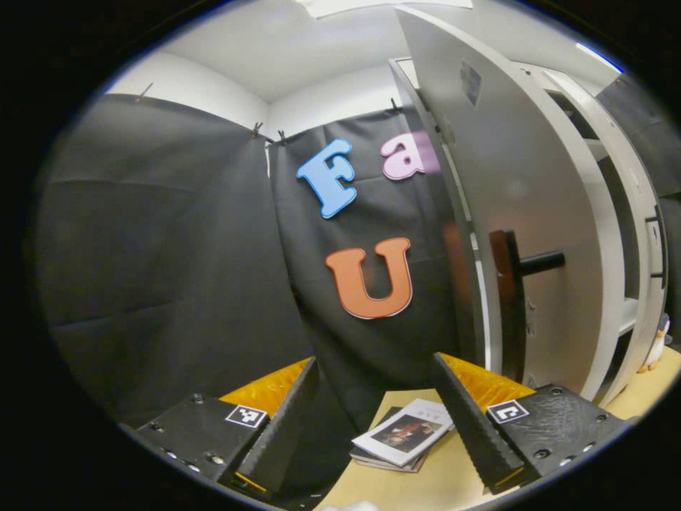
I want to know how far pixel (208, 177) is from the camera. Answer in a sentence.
Relative to the camera, pixel (208, 177) sits at a depth of 62.2 centimetres.
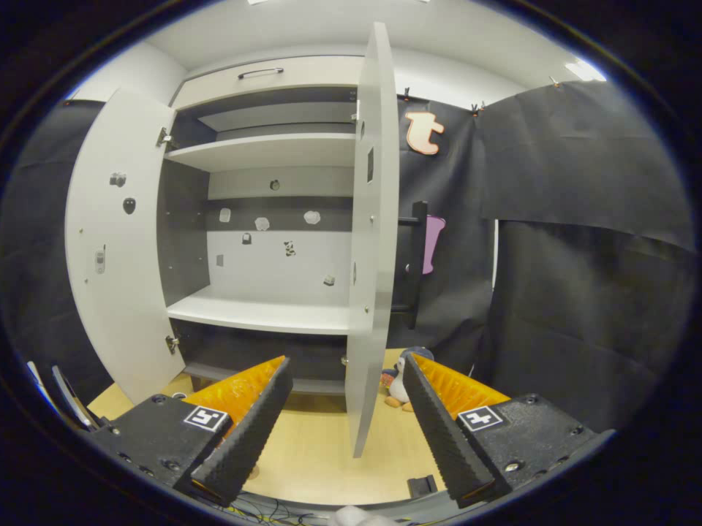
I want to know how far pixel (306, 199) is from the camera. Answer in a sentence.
Relative to the camera, pixel (306, 199) sits at a depth of 71.7 centimetres.
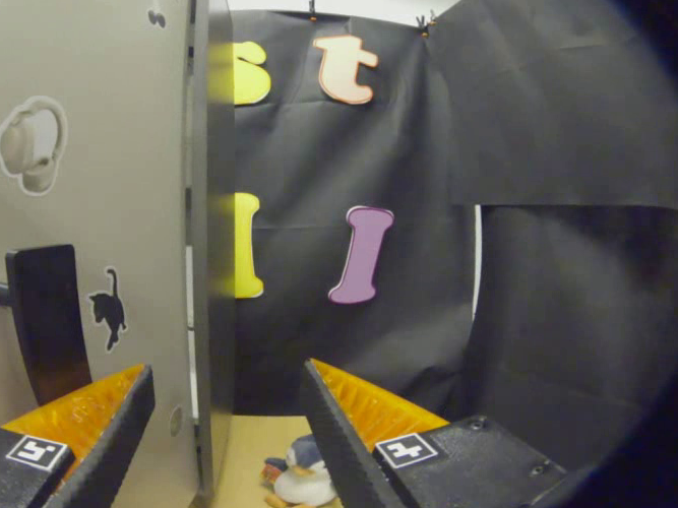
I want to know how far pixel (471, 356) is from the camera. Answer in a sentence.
Relative to the camera, pixel (471, 356) sits at a depth of 92.4 centimetres.
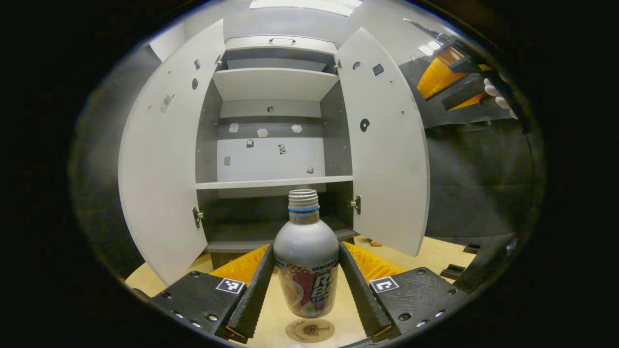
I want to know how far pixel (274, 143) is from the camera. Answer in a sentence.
Relative to the camera, pixel (274, 143) sits at a depth of 66.5 centimetres.
